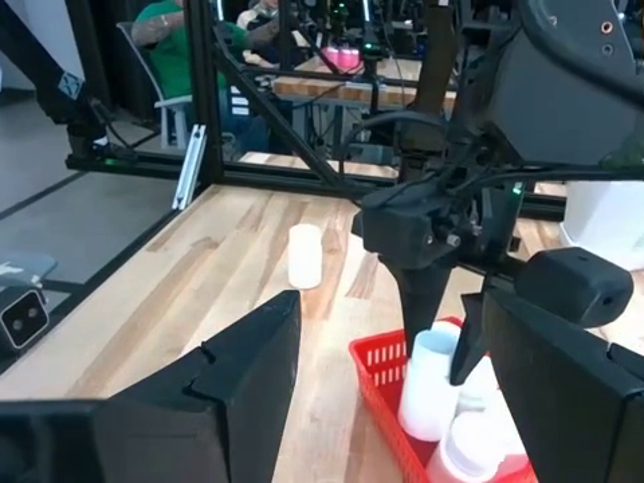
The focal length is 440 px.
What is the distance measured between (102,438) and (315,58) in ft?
6.887

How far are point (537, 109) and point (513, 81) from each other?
1.6cm

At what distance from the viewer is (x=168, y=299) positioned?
513 millimetres

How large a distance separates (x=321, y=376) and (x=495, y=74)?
0.309 meters

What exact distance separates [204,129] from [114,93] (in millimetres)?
3526

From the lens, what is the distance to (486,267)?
0.850ft

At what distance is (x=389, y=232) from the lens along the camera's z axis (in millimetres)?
236

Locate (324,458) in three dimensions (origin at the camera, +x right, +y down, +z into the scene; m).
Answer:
(0.002, 0.170, 0.343)

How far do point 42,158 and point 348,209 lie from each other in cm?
312.5

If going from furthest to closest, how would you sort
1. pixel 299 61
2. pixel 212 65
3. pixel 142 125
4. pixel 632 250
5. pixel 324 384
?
pixel 142 125
pixel 299 61
pixel 212 65
pixel 632 250
pixel 324 384

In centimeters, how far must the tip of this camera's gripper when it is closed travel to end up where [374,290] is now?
43.5

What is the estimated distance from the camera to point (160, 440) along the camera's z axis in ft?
0.147

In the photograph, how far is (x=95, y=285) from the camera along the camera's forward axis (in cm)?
53.6

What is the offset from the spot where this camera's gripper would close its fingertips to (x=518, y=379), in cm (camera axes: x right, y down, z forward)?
(2.0, 1.0, -2.1)

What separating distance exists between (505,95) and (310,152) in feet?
1.932

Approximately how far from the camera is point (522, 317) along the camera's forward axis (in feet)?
0.281

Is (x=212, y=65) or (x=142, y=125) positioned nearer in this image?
(x=212, y=65)

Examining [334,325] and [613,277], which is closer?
[613,277]

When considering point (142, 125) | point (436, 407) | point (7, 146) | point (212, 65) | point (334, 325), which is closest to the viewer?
point (436, 407)

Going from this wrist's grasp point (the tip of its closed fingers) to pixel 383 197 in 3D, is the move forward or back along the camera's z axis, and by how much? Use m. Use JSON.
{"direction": "forward", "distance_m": 0.138}

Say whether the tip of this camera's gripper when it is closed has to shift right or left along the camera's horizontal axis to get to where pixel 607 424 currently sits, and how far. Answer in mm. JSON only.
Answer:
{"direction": "right", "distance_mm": 22}

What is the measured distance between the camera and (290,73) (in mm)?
1807

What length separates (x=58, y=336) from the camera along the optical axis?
45.8cm

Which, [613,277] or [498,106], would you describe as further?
[613,277]

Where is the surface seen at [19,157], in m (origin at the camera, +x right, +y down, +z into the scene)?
(-2.048, -0.571, 3.139)

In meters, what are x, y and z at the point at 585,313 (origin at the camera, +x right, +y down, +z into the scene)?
(0.130, 0.036, 0.204)

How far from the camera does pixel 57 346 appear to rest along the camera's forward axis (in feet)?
1.462
